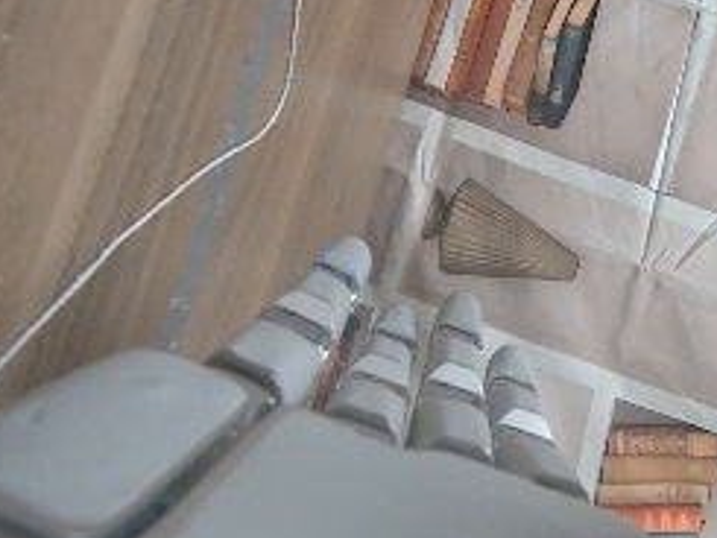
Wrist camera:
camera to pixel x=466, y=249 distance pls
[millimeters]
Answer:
~545 millimeters
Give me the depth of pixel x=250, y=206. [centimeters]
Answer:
~32.3 centimeters
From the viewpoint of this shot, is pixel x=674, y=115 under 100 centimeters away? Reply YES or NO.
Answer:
YES
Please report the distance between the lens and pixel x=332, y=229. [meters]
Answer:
~0.462 meters
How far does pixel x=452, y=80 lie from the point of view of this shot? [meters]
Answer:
~0.563 meters
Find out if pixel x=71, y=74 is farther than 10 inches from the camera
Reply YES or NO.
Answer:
NO
